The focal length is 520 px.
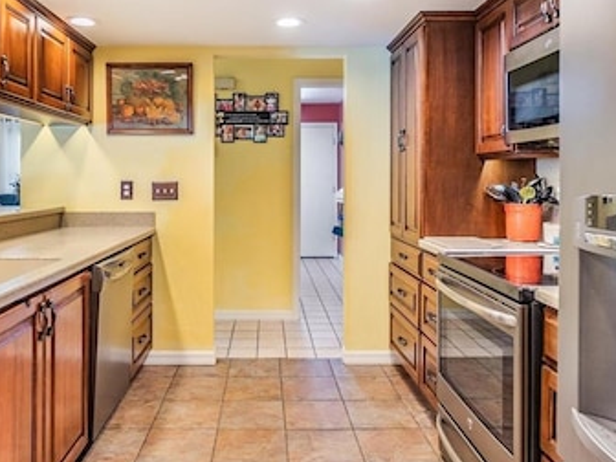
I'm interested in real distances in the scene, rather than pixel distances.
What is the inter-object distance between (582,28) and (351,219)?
2716mm

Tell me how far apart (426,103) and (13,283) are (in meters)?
2.26

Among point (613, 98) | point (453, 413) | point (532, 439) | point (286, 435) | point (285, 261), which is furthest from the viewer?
point (285, 261)

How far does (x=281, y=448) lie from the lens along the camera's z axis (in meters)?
2.47

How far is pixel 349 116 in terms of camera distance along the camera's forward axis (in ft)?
11.7

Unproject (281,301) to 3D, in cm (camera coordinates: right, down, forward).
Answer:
(-26, 62, 470)

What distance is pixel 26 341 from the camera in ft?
5.47

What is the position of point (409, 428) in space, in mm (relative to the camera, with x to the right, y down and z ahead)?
(495, 975, 2723)

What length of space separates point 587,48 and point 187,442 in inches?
91.0

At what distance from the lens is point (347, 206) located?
3607mm

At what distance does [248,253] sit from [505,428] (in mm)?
3129

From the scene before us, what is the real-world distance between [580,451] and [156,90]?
3.17 metres

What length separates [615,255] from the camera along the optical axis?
2.74 feet

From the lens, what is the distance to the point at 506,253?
7.52 feet

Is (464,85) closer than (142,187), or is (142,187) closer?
(464,85)

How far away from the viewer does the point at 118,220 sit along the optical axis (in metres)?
3.51

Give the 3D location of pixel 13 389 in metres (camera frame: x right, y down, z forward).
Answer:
(-0.92, 0.49, 1.59)

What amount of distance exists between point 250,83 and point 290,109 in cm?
42

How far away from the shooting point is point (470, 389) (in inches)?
80.8

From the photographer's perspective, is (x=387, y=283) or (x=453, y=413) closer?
(x=453, y=413)

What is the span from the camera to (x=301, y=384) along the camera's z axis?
10.7ft

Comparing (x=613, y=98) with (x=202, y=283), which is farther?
(x=202, y=283)

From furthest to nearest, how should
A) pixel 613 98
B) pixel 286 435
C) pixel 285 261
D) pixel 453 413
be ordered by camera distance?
pixel 285 261
pixel 286 435
pixel 453 413
pixel 613 98
